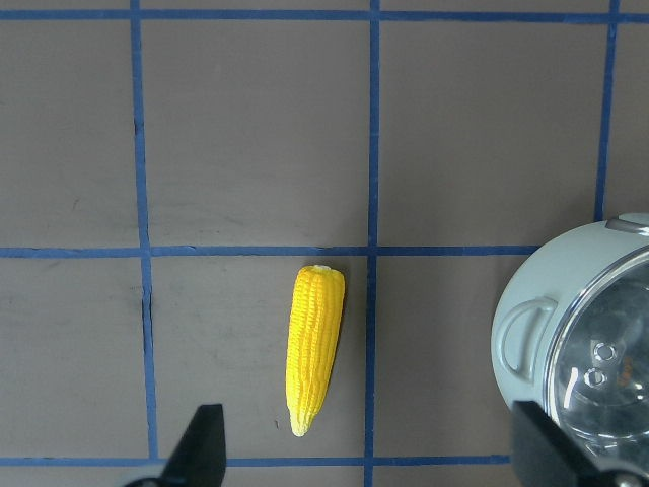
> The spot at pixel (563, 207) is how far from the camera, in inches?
19.6
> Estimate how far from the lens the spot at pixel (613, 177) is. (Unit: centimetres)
49.6
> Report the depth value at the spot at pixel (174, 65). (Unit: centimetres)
47.8
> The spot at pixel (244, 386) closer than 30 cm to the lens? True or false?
False
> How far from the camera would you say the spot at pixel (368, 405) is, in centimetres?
52.3
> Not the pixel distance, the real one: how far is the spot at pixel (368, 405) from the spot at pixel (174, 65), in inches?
16.4
